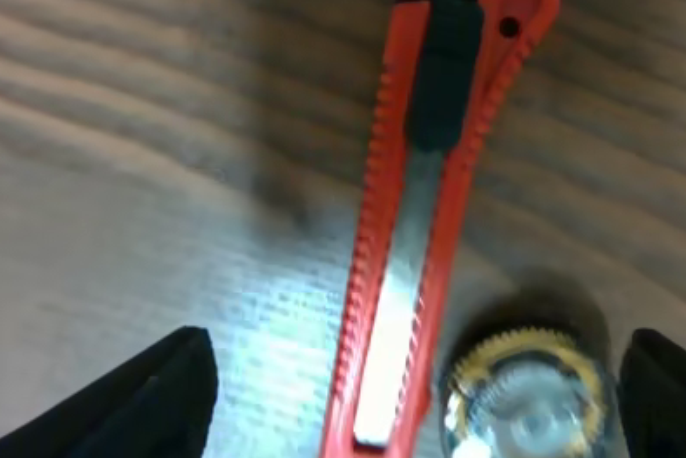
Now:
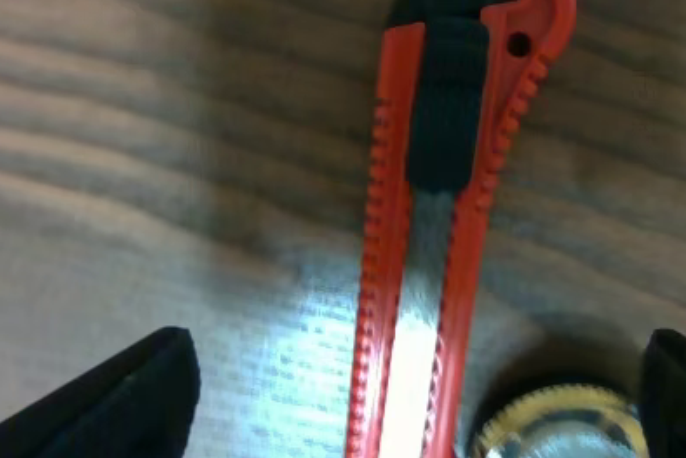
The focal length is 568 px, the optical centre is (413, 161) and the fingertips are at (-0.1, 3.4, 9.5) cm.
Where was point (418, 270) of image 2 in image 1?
[409, 218]
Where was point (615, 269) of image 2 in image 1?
[579, 231]
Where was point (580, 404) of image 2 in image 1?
[542, 346]
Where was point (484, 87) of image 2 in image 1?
[477, 62]
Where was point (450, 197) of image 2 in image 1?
[440, 155]
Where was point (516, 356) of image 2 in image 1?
[488, 303]
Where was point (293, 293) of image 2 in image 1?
[294, 236]
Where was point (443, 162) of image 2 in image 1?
[436, 125]
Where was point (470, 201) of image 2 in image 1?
[458, 159]
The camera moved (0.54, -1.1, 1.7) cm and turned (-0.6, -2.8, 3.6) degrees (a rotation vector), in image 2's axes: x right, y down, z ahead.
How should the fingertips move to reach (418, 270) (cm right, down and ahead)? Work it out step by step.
In image 1: (409, 218)
Lens distortion: small
With the camera's turn undone = (409, 218) rotated by (0.6, 2.8, -3.6) degrees = (440, 211)
Parallax in y = 211 − 270 = -59 px
Pixels from centre = 211 − 161 = 50 px
Depth = (focal length × move down − pixels from centre × move ahead) / parallax = (568 × (-1.1) − 50 × 1.7) / (-59) = (-624.8 − 85) / (-59) = -709.8 / (-59) = 12.0 cm
Right of the camera = (x − centre x) × depth / focal length = (418 − 413) × 12.0 / 568 = 0.1 cm
Down from the camera = (y − centre y) × depth / focal length = (270 − 161) × 12.0 / 568 = 2.3 cm
Offset = (right, down, depth) − fingertips = (0.1, 2.3, 12.0) − (-0.1, 3.4, 9.5) = (0.2, -1.1, 2.5) cm
Would closing now pinch that exact spot? no
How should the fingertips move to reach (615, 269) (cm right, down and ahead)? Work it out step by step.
In image 1: (579, 231)
Lens distortion: small
With the camera's turn undone = (579, 231) rotated by (0.6, 2.8, -3.6) degrees = (613, 214)
Parallax in y = 214 − 269 = -55 px
Pixels from centre = 214 − 161 = 53 px
Depth = (focal length × move down − pixels from centre × move ahead) / parallax = (568 × (-1.1) − 53 × 1.7) / (-55) = (-624.8 − 90.1) / (-55) = -714.9 / (-55) = 13.0 cm
Right of the camera = (x − centre x) × depth / focal length = (615 − 413) × 13.0 / 568 = 4.6 cm
Down from the camera = (y − centre y) × depth / focal length = (269 − 161) × 13.0 / 568 = 2.5 cm
Offset = (right, down, depth) − fingertips = (4.6, 2.5, 13.0) − (-0.1, 3.4, 9.5) = (4.7, -0.9, 3.5) cm
Would closing now pinch that exact spot? no
